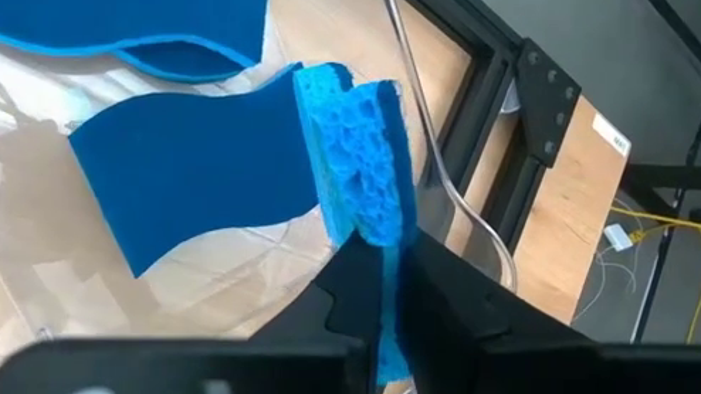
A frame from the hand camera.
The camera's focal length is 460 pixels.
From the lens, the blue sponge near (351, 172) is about 9.3 centimetres away.
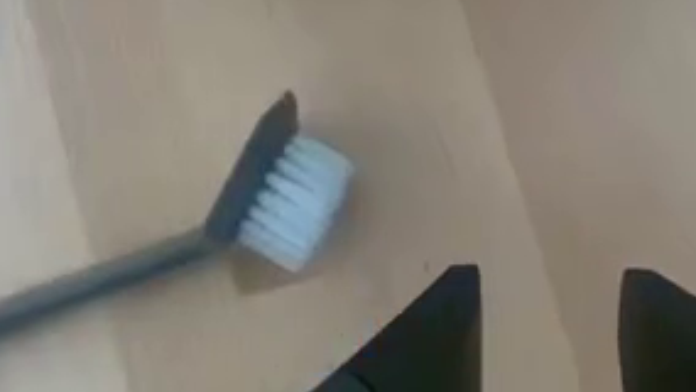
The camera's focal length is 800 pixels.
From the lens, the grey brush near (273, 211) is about 22.0 centimetres away.
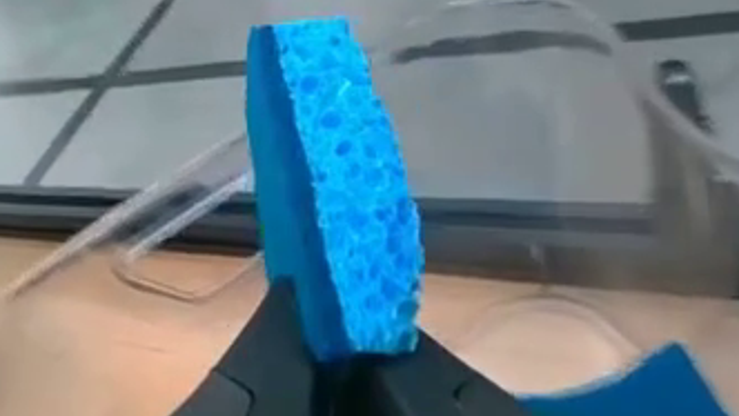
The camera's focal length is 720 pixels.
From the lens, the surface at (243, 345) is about 7.8 centimetres away.
